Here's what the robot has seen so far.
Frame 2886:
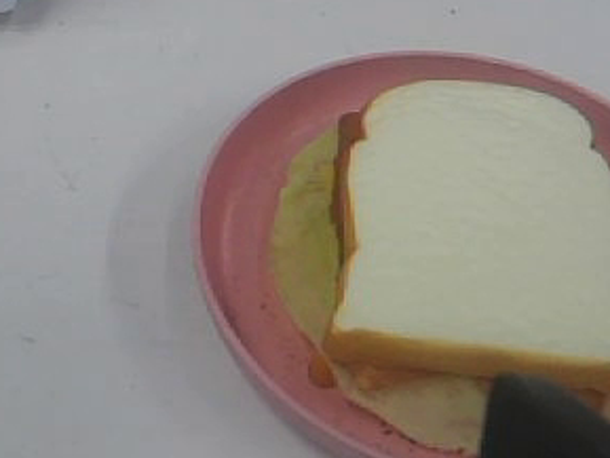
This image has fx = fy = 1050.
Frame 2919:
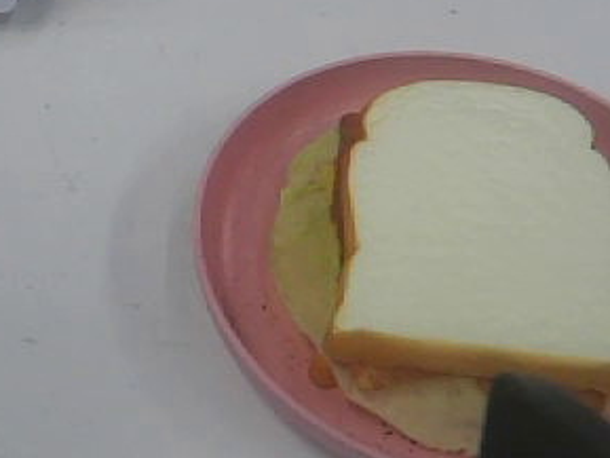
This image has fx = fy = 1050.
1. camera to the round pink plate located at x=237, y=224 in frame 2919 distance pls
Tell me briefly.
That's 17.6 in.
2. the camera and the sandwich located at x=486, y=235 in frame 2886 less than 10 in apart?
no
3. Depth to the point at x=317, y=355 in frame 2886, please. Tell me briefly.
Maybe 16.0 in.
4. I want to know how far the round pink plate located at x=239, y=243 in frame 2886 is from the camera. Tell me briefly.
Looks like 17.5 in.
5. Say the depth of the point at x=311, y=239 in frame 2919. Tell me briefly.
About 17.1 in.
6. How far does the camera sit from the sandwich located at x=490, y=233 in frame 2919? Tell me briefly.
Approximately 16.1 in.
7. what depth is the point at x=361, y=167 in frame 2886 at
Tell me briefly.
About 16.6 in from the camera.
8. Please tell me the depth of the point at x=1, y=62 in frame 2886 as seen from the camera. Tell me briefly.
20.1 in from the camera.
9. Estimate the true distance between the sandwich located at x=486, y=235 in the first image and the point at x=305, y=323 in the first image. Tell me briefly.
Around 3.0 in, point to point.
